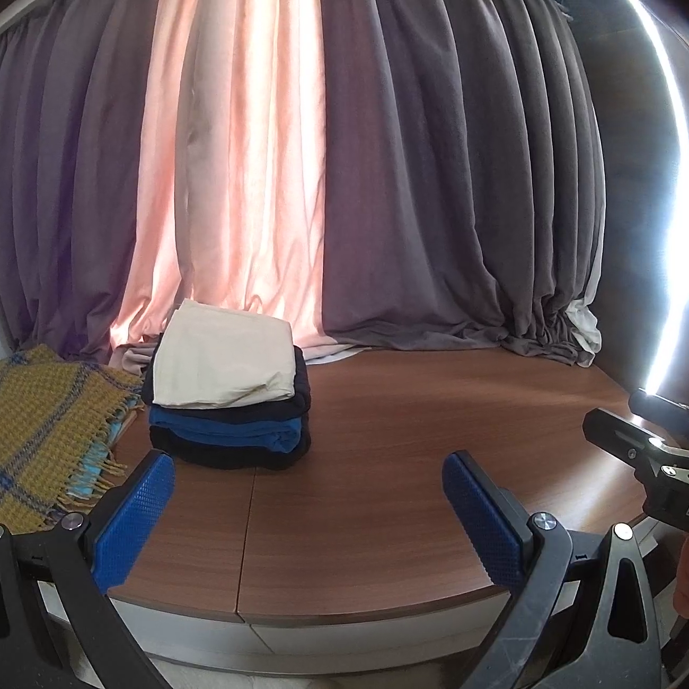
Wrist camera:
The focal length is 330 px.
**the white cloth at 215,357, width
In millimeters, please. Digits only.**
203

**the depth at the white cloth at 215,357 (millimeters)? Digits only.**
437

